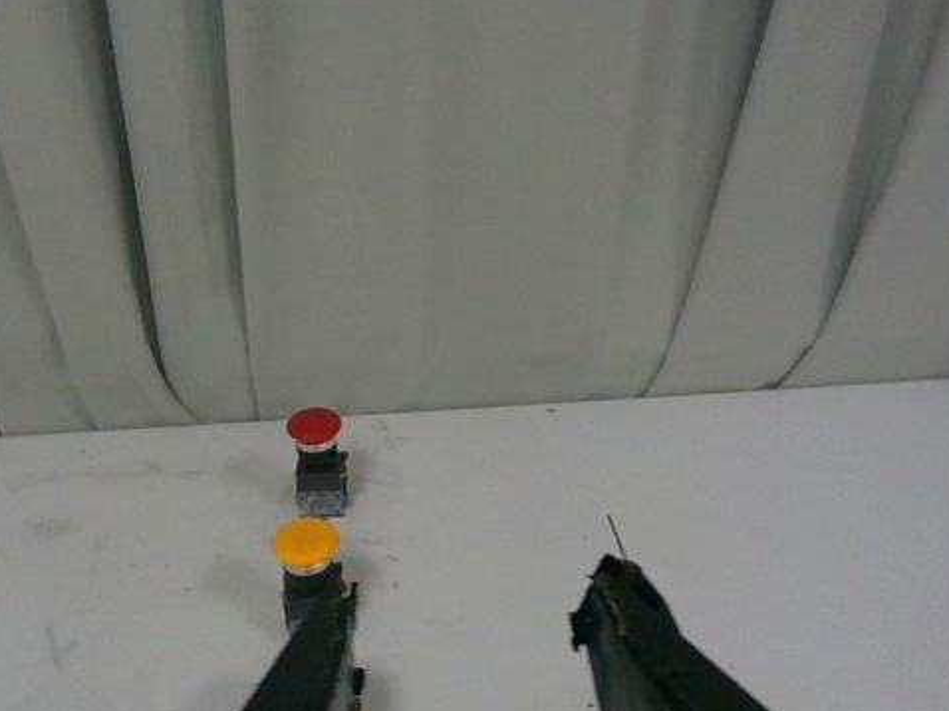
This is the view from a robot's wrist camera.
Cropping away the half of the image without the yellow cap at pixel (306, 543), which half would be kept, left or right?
Left
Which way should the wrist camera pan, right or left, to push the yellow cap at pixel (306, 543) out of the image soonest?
Right
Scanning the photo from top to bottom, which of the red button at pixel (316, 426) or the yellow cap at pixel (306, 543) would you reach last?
The yellow cap
